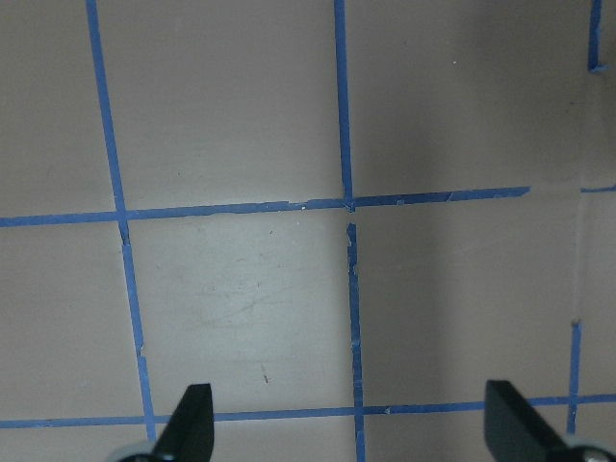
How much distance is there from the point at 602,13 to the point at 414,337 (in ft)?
1.211

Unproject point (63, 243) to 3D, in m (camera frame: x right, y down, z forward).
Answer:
(-0.265, 0.012, 0.477)

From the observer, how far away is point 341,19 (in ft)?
1.406

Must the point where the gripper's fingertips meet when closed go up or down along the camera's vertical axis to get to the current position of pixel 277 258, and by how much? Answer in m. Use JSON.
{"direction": "up", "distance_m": 0.030}

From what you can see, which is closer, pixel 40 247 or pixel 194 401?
pixel 194 401

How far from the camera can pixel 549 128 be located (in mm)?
444

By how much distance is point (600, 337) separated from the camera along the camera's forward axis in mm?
485

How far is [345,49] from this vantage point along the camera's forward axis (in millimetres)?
434

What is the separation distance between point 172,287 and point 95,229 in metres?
0.101

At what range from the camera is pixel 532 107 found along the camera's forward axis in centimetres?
44.1

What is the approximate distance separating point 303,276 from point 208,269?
4.03 inches

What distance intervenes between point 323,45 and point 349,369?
341mm

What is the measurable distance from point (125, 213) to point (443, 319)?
35.8cm

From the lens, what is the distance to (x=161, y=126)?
1.481 ft

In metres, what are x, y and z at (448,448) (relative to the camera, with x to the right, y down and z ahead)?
(0.159, 0.249, 0.515)

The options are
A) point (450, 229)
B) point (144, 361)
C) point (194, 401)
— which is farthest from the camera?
point (144, 361)

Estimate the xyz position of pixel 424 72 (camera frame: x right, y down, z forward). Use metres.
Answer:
(0.112, -0.157, 0.437)

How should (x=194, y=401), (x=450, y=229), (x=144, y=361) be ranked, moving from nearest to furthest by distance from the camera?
(x=194, y=401) → (x=450, y=229) → (x=144, y=361)

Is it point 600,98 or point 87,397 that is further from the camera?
point 87,397

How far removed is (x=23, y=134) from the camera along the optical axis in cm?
45.5

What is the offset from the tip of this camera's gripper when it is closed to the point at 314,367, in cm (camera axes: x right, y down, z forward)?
(-0.8, 9.2, 33.8)

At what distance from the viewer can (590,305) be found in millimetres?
479

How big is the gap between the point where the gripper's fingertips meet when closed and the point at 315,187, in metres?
0.317

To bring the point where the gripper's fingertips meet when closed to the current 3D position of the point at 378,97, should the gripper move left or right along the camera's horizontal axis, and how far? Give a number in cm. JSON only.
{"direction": "right", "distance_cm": 5.5}

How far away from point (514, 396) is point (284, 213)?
1.155 feet

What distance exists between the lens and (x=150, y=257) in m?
0.478

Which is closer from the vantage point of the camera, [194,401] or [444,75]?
[194,401]
